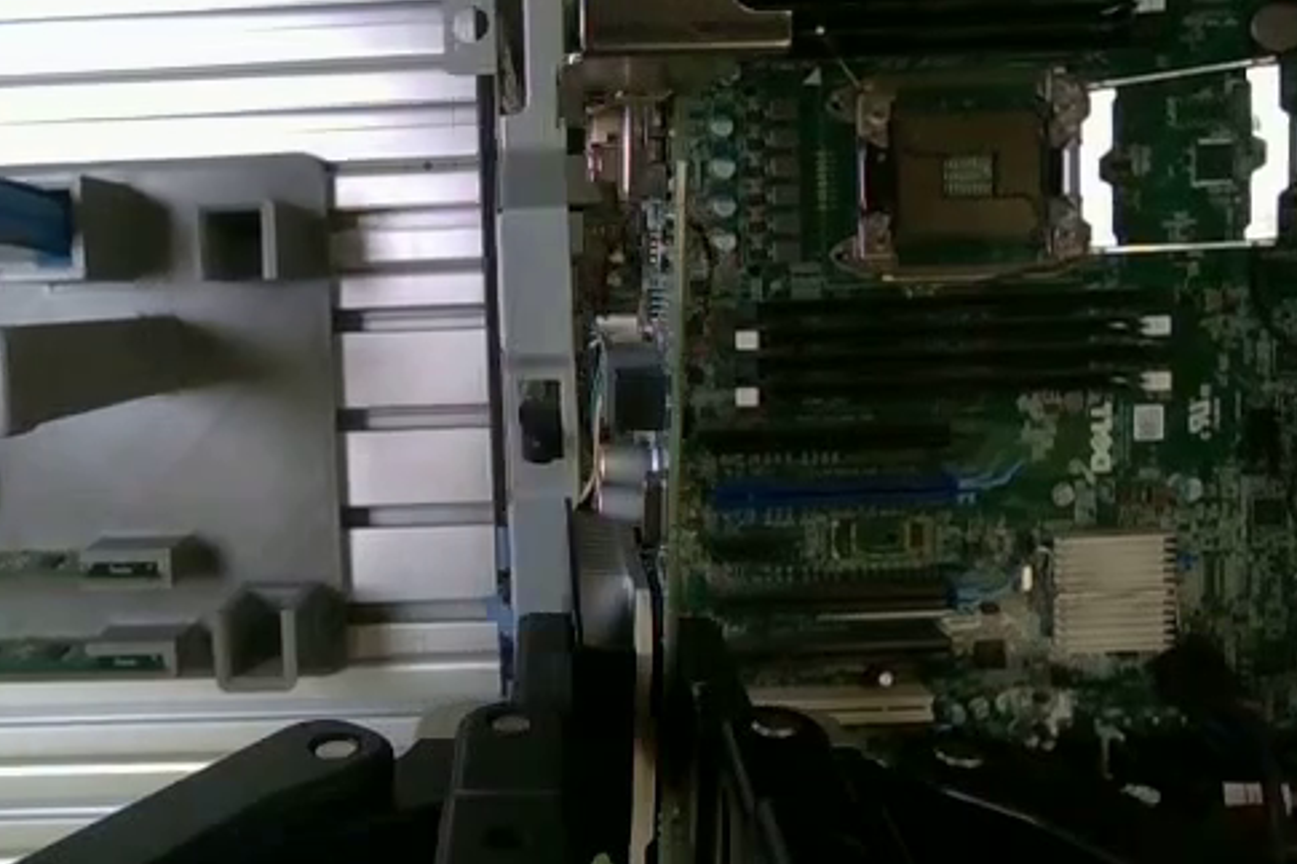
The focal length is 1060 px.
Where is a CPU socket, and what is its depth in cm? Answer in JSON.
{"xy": [972, 167], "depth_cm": 38.7}
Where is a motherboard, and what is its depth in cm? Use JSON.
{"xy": [1001, 311], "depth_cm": 38.9}
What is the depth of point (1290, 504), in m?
0.390
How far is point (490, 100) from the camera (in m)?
0.393
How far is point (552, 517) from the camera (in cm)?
24.8
